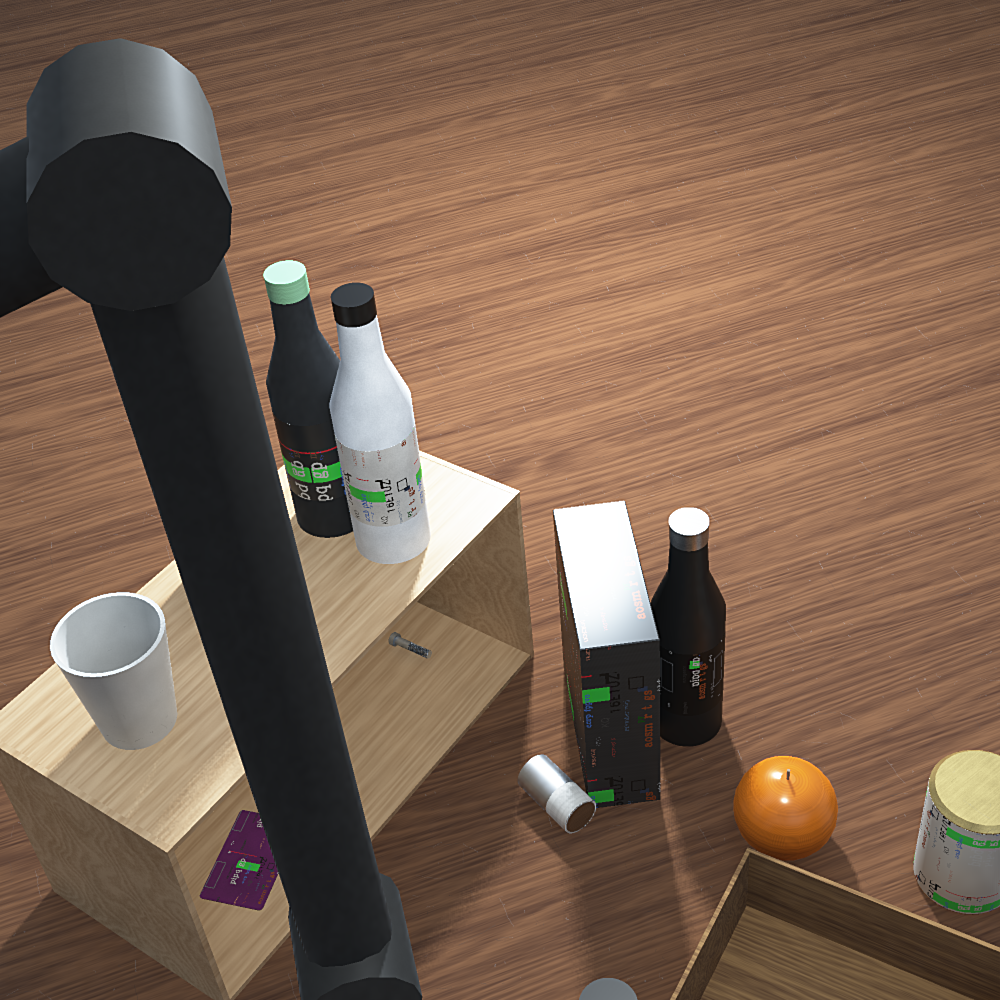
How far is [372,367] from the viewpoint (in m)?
1.054

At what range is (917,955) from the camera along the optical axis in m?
1.065

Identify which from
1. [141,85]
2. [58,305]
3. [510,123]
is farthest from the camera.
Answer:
[510,123]

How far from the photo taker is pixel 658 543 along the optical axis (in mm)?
1440

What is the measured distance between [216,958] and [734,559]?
0.597 metres

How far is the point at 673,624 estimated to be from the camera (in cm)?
116.4

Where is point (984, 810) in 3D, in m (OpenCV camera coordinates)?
(0.343, 0.220, 1.056)

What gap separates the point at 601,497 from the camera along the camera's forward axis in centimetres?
149.5

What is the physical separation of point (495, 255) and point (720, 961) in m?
0.991

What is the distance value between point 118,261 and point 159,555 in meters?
0.967

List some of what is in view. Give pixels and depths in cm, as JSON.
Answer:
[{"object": "box", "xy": [609, 653], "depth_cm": 109.2}, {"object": "bolt", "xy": [408, 645], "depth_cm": 134.5}]

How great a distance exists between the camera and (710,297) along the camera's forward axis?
1738mm

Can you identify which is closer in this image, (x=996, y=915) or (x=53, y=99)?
(x=53, y=99)

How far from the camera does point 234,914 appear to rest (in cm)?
116.1

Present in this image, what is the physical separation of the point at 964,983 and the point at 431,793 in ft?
1.436

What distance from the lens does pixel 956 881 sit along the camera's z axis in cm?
109.2

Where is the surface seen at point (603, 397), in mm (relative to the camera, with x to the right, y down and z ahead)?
(112, -111, 1614)

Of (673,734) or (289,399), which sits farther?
(673,734)
